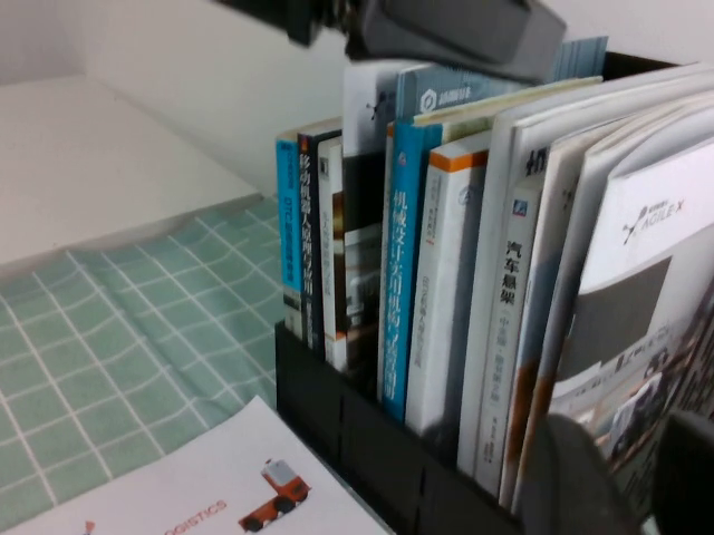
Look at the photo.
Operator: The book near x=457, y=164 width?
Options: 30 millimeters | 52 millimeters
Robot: 30 millimeters
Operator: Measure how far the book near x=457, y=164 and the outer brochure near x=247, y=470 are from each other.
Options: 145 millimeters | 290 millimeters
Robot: 290 millimeters
